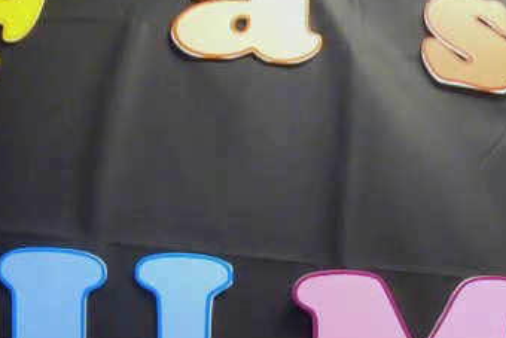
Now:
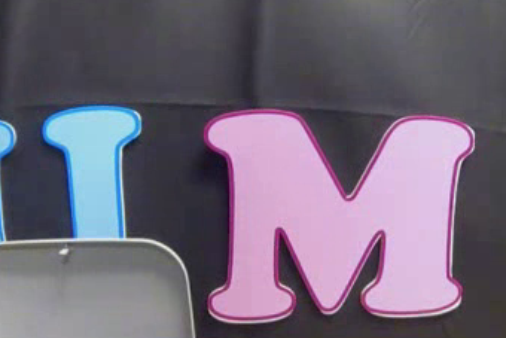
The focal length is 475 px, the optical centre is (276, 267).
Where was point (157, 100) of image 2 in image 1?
[248, 253]
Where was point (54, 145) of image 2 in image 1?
[146, 287]
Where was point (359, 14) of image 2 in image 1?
[434, 175]
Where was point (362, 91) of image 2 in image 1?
[434, 253]
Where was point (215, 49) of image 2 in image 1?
[303, 205]
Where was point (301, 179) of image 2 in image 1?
[378, 335]
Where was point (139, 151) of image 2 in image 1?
[228, 300]
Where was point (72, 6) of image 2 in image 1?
[167, 144]
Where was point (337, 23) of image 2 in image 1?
[414, 184]
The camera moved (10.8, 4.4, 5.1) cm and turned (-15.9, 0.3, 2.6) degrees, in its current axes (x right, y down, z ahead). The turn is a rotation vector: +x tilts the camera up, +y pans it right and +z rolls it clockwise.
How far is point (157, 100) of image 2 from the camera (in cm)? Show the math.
Match in image 1: (248, 253)
Lens distortion: too large to triangulate
Depth ≈ 56.4 cm
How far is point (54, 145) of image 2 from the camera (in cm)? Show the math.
Match in image 1: (146, 287)
Lens distortion: too large to triangulate
Depth ≈ 56.0 cm
